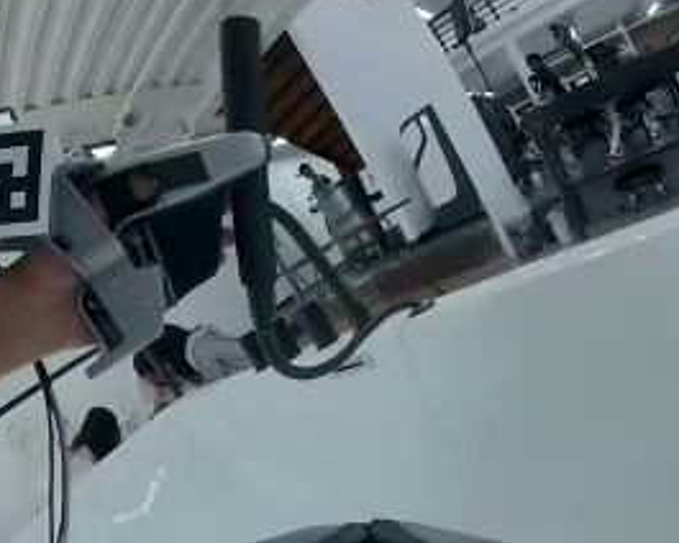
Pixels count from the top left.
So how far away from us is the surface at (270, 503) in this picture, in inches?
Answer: It's about 32.2 inches away.
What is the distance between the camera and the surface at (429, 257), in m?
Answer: About 3.279 meters from the camera.
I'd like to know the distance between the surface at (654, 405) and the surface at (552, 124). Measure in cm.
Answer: Straight line: 220.3 centimeters.
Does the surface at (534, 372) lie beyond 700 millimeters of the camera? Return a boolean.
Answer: false
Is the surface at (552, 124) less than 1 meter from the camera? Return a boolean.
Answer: false
